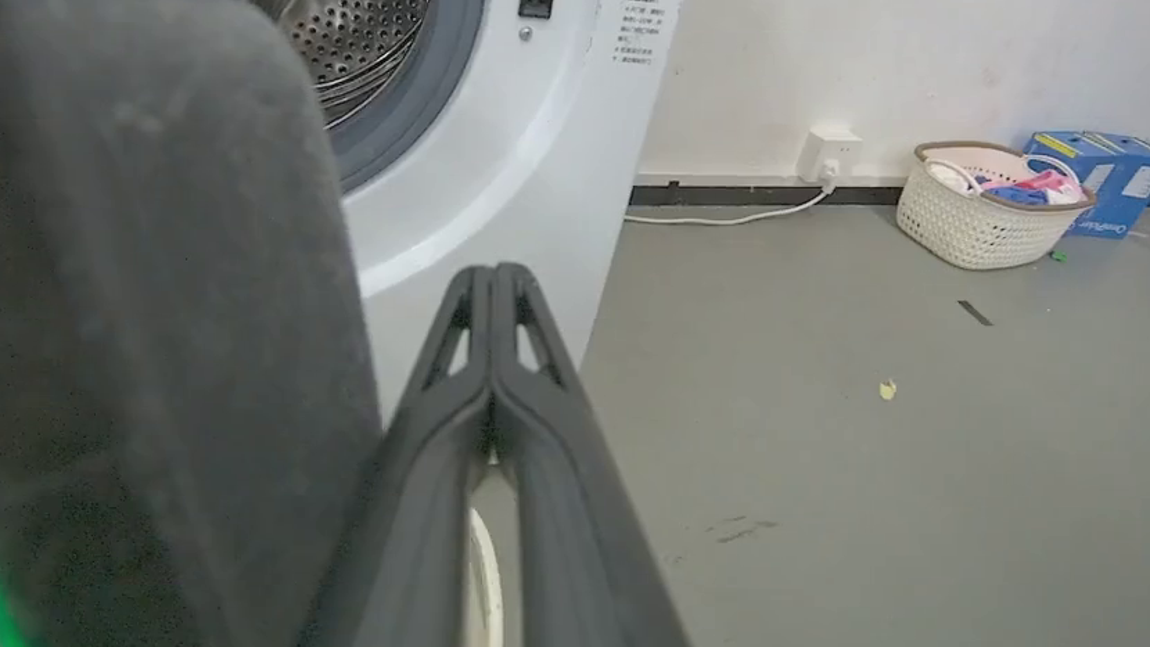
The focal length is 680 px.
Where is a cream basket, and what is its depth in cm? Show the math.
Pixel: (994, 222)
Opposite edges: (906, 182), (1065, 232)
Size in the image = sqrt((1065 - 906)**2 + (232 - 182)**2) = 167 px
Physical size ~ 28.2 cm
Distance = focal length * physical size / size in the image = 680 * 28.2 / 167 = 114.8 cm
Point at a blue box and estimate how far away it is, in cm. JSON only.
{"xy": [1103, 165], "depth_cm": 121.9}
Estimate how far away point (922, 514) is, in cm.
73.0
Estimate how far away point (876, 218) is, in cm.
128.9
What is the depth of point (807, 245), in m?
1.170
